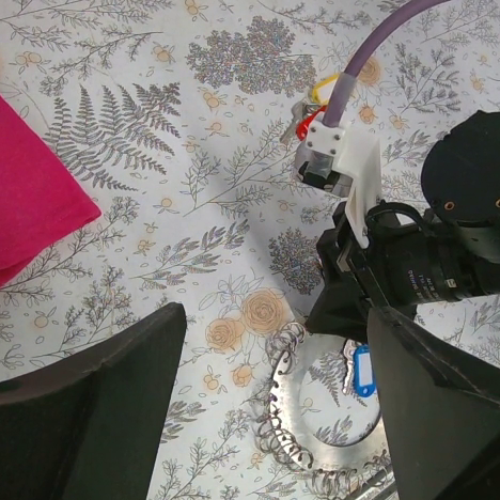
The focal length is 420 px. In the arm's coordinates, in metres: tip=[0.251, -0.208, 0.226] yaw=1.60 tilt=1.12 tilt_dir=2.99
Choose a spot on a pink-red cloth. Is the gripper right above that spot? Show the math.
Pink-red cloth: pixel (10, 198)
Spot straight below the gripper: (191, 335)
Gap right in the image ≈ -0.138 m
Gap up in the image ≈ 0.095 m
Image right, in the arm's axes = (cos(yaw), sin(yaw)) = (cos(1.60), sin(1.60)) = (-0.029, 1.000)
Image up, in the arm's axes = (-sin(yaw), cos(yaw)) = (-1.000, -0.029)
Move = gap right * image right + gap up * image up = -0.138 * (-0.029, 1.000) + 0.095 * (-1.000, -0.029) = (-0.091, -0.141) m
Target = tip + move = (0.251, -0.208) + (-0.091, -0.141) = (0.160, -0.349) m
Length of the move = sqrt((-0.091)^2 + (-0.141)^2) = 0.168 m
Lined up (within 0.02 m)? 0.168 >= 0.02, so no
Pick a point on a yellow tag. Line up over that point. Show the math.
Yellow tag: pixel (321, 91)
Spot straight below the gripper: (191, 335)
Gap right in the image ≈ 0.116 m
Gap up in the image ≈ 0.244 m
Image right, in the arm's axes = (cos(yaw), sin(yaw)) = (cos(1.60), sin(1.60)) = (-0.029, 1.000)
Image up, in the arm's axes = (-sin(yaw), cos(yaw)) = (-1.000, -0.029)
Move = gap right * image right + gap up * image up = 0.116 * (-0.029, 1.000) + 0.244 * (-1.000, -0.029) = (-0.247, 0.109) m
Target = tip + move = (0.251, -0.208) + (-0.247, 0.109) = (0.004, -0.099) m
Length of the move = sqrt((-0.247)^2 + 0.109^2) = 0.270 m
Lined up already (within 0.02 m)? 0.270 >= 0.02, so no
